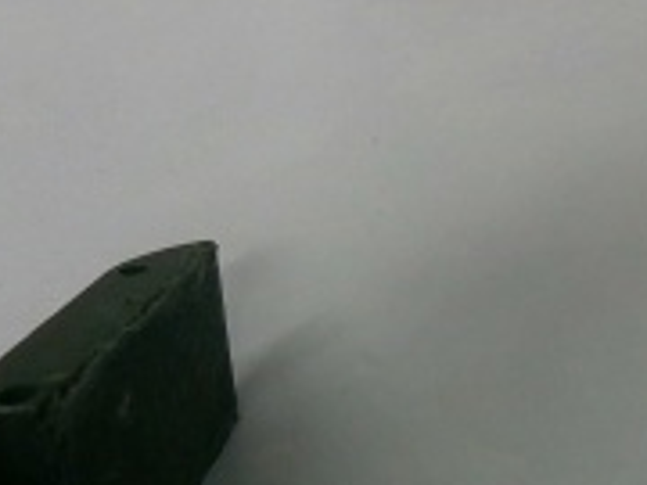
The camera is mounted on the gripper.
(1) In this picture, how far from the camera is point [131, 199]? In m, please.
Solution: 0.124 metres
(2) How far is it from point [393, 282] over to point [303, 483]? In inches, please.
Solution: 1.2 inches
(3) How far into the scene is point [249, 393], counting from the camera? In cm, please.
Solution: 10.6 centimetres
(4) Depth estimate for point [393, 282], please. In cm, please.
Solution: 11.0 centimetres
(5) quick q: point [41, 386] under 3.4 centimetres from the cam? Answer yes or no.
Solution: no
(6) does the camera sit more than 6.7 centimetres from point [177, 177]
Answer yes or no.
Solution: yes
